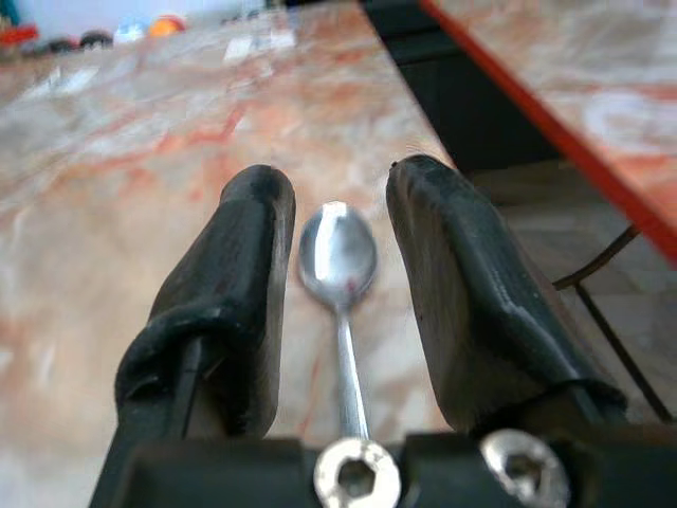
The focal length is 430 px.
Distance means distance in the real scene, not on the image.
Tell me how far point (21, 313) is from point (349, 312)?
19.3cm

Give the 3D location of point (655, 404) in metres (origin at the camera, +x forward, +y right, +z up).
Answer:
(0.777, 0.587, -0.289)

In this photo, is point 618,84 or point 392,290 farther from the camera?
point 618,84

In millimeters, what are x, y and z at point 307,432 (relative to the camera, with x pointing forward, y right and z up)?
(161, -11, -70)

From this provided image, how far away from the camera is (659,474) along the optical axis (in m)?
0.054

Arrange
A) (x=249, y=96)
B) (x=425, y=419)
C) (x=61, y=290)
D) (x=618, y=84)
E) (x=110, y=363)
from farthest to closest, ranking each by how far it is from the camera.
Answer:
(x=249, y=96), (x=618, y=84), (x=61, y=290), (x=110, y=363), (x=425, y=419)

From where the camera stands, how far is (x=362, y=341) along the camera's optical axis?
19.2 cm

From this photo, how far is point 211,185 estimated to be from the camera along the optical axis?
0.327 m

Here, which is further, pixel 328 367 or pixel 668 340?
pixel 668 340

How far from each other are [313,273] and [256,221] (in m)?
0.144

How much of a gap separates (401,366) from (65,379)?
0.158 metres

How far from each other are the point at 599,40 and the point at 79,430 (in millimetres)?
517

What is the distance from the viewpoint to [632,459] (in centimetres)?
5.5

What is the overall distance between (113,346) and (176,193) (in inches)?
5.86

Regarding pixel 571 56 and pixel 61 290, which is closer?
pixel 61 290

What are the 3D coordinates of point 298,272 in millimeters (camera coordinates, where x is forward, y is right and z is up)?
(235, -20, -14)

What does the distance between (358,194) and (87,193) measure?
0.771 ft

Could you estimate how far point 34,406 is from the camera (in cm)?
19.1

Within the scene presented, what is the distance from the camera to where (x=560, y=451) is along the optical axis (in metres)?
0.063

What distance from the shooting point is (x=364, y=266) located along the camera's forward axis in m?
0.212

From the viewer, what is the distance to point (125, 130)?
0.441 meters

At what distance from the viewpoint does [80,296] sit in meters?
0.252

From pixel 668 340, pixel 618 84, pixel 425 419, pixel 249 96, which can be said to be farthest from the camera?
pixel 668 340
